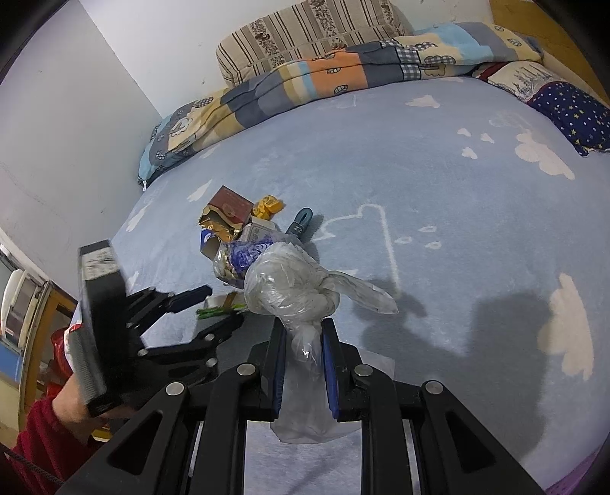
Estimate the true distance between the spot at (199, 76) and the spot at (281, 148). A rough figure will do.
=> 91 cm.
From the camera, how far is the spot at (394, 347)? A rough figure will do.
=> 16 cm.
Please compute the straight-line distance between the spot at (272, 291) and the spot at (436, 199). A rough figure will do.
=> 22 cm.
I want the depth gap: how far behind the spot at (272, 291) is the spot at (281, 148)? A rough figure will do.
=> 36 cm.
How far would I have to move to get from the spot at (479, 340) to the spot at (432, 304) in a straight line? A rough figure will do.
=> 5 cm.
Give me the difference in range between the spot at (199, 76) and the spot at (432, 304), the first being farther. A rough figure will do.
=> 65 cm.
